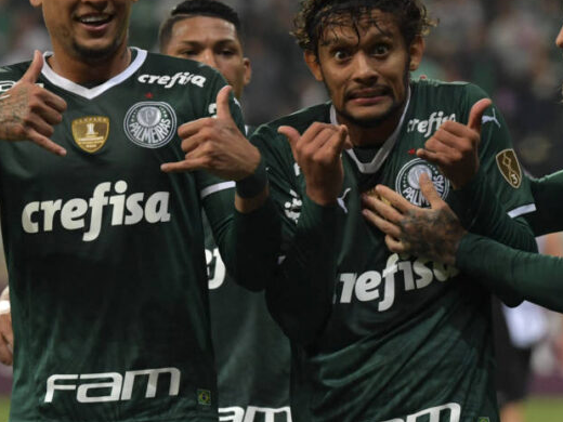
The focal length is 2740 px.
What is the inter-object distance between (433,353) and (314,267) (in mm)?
460

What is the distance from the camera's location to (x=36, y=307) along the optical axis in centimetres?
852

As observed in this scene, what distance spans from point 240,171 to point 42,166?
76 cm

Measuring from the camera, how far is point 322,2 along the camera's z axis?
8940 mm

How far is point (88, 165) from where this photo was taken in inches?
334

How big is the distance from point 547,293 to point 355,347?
75cm

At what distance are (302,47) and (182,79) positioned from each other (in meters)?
0.59

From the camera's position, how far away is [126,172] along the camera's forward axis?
847 cm

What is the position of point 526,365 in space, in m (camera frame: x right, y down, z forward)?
(1.68, 1.06, 18.74)

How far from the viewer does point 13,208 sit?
8530 millimetres

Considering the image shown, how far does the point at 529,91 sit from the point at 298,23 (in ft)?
65.5

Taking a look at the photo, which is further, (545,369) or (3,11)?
(3,11)

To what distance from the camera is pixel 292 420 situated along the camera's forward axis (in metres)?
8.98

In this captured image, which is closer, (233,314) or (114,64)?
(114,64)

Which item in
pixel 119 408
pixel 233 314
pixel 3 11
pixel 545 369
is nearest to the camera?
pixel 119 408

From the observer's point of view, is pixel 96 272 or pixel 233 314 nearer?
pixel 96 272

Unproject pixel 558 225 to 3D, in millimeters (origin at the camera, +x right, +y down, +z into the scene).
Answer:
(983, 52, 9722)

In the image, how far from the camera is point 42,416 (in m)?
8.42

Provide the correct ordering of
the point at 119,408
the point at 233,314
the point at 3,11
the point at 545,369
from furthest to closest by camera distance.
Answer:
the point at 3,11 → the point at 545,369 → the point at 233,314 → the point at 119,408

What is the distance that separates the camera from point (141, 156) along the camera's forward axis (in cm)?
850

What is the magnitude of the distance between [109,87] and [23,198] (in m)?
0.48

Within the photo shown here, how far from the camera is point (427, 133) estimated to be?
8849 millimetres

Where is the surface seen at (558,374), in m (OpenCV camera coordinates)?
(2.85, 1.69, 28.22)
